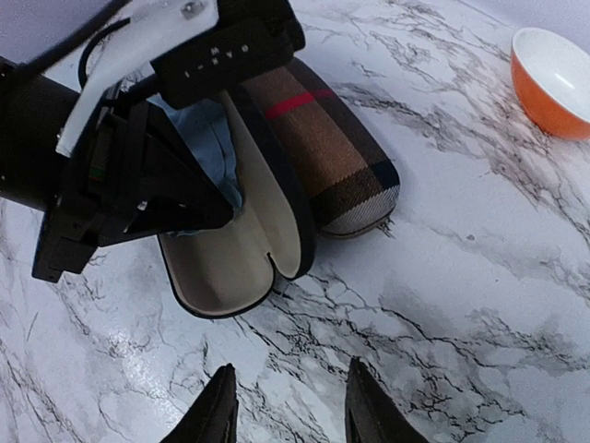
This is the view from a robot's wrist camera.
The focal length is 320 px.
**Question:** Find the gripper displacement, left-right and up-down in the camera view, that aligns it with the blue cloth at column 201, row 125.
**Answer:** 6.5 cm to the left and 5.2 cm up.

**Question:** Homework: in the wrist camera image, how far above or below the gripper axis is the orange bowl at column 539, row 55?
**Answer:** A correction of 13.5 cm up.

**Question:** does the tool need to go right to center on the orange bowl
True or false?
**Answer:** true

